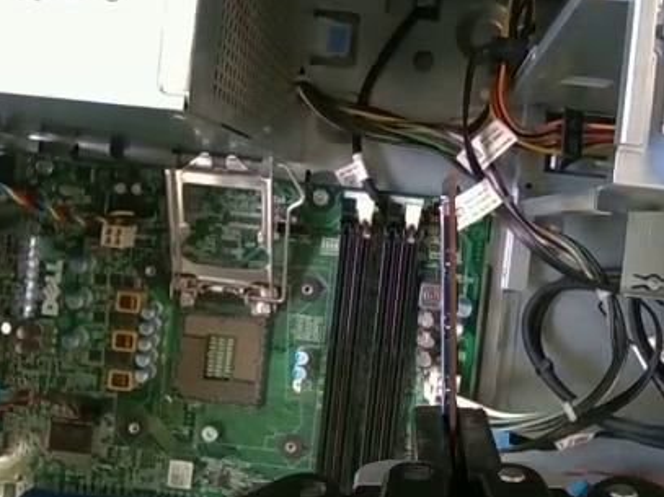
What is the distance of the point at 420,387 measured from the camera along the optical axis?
297 millimetres

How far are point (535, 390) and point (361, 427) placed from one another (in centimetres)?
8.7

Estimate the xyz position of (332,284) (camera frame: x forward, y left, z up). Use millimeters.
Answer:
(305, -1, -17)

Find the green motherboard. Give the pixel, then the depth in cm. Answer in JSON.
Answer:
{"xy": [129, 321], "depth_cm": 31.7}

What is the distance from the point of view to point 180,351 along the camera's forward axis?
1.027 ft

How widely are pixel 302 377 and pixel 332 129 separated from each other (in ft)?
0.388

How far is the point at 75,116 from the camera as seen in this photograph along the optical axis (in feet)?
0.709

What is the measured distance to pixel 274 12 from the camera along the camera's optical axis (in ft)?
0.775

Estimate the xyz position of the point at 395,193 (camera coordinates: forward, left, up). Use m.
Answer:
(0.299, -0.030, 0.026)

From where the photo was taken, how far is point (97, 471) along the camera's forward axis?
1.064 feet

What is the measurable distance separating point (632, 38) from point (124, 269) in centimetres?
25.0

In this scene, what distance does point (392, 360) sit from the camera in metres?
0.297

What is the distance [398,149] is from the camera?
12.06 inches

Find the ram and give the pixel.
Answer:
(449,303)

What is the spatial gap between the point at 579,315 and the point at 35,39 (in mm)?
253

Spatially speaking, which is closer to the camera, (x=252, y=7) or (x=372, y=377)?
(x=252, y=7)

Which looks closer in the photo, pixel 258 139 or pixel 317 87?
pixel 258 139

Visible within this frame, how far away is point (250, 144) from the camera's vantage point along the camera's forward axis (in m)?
0.240

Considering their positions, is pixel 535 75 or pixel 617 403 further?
pixel 617 403
